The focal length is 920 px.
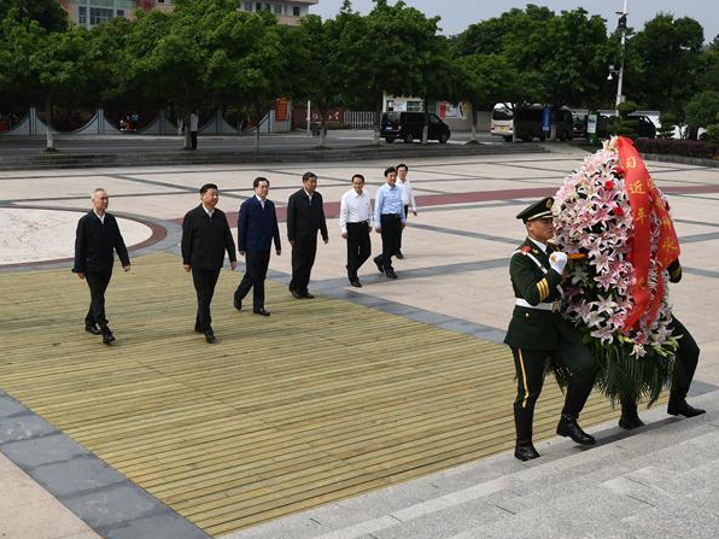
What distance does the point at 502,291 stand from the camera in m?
13.6

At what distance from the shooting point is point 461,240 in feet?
59.9

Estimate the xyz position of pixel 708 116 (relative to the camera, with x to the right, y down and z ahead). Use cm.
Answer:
(1842, -811, 4972)

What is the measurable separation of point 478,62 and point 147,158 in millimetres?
20950

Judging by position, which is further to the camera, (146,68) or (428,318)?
(146,68)

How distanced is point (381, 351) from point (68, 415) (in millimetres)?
3684

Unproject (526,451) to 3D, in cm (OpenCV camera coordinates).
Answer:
(121, 133, 682)

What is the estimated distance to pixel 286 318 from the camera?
38.1ft

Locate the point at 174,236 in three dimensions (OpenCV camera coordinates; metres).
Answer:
(-3.54, -0.62, 17.38)

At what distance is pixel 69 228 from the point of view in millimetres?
18159

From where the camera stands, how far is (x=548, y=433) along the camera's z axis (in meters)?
7.80

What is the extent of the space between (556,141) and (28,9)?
99.9ft

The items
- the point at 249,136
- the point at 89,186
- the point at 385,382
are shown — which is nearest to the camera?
the point at 385,382

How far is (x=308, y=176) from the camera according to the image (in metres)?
12.1

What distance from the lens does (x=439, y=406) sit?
27.7ft

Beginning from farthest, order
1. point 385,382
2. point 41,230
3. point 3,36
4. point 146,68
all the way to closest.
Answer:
1. point 3,36
2. point 146,68
3. point 41,230
4. point 385,382

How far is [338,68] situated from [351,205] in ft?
93.8

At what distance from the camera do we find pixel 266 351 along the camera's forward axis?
1010 centimetres

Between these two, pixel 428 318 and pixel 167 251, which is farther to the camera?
pixel 167 251

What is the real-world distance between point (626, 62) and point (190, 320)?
4598 centimetres

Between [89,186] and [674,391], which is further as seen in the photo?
[89,186]

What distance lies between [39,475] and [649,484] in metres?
4.20

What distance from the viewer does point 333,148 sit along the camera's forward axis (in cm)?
4259
